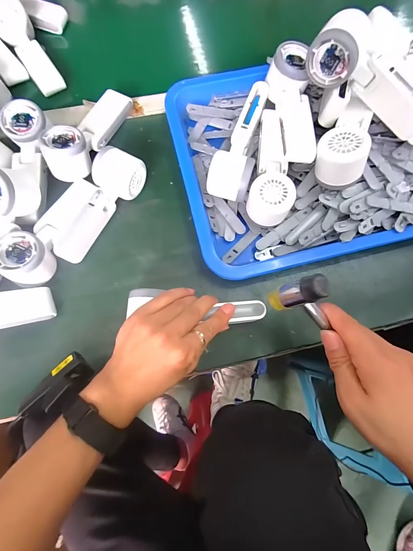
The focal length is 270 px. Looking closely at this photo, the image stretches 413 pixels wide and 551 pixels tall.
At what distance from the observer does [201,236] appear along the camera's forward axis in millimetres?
346

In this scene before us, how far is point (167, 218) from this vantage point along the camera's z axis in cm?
39.6

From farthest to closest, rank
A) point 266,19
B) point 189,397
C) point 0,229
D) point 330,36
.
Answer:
1. point 266,19
2. point 189,397
3. point 0,229
4. point 330,36

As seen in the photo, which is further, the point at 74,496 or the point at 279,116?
the point at 279,116

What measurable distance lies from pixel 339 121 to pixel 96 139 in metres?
0.340

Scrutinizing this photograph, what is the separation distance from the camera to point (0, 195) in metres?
0.312

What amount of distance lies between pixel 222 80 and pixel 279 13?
1519 millimetres

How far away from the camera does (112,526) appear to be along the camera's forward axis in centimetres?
45.2

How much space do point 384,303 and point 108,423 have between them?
1.224 feet

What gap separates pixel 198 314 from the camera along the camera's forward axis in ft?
0.946

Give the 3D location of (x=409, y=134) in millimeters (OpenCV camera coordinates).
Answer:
(257, -178, 337)

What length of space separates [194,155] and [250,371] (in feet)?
1.518

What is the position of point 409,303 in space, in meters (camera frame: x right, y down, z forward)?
(0.281, 0.039, 0.370)

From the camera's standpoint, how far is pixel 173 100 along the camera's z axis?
40.0cm

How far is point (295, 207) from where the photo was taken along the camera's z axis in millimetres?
379

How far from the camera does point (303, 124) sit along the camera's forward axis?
34.7 cm

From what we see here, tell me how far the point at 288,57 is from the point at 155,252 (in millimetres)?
317

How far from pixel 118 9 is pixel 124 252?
2.479 feet

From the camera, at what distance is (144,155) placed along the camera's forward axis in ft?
1.377

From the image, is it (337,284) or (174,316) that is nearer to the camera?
(174,316)

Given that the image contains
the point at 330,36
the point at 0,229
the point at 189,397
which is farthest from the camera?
the point at 189,397

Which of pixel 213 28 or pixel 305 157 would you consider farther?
pixel 213 28

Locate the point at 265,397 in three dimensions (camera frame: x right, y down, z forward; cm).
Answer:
(23.1, 48.0, 105.1)
